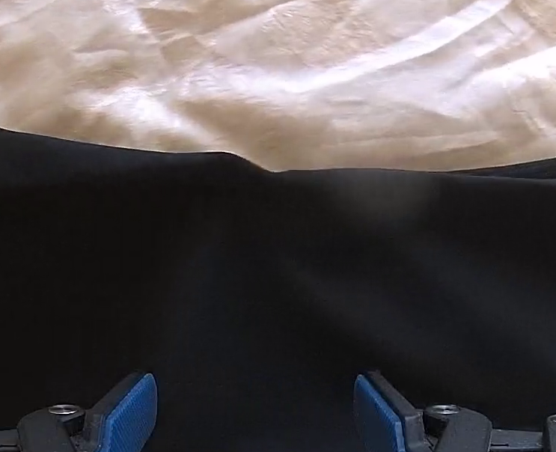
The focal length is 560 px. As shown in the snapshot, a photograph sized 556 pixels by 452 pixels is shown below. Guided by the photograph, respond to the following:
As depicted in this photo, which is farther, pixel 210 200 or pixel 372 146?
pixel 372 146

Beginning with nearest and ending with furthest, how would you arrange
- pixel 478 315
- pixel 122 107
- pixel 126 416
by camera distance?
pixel 126 416
pixel 478 315
pixel 122 107

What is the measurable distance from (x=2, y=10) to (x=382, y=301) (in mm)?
232

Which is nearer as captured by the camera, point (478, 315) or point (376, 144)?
point (478, 315)

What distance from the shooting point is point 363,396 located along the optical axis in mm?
128

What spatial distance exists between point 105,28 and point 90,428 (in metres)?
0.211

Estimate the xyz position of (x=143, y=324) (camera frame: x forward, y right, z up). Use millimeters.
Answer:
(185, -46, -34)

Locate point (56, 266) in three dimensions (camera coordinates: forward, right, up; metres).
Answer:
(0.186, -0.078, -0.014)

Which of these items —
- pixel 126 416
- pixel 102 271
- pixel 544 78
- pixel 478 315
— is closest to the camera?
pixel 126 416

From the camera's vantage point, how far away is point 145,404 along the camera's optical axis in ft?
0.415

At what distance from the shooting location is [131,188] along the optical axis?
0.200 m

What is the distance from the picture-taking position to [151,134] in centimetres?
23.6

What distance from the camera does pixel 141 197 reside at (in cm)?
20.0

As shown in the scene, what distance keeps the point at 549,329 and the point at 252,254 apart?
5.20 inches

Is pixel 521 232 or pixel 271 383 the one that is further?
pixel 521 232

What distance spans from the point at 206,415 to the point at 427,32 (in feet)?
0.738

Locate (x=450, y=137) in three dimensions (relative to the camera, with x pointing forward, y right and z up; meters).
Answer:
(0.254, 0.082, 0.043)

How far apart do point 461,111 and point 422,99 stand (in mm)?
21

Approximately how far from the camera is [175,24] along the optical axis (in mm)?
262

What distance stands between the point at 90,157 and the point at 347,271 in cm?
10.7

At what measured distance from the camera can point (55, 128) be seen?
229mm

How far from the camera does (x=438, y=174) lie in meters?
0.238

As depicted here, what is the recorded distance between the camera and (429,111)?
0.258m
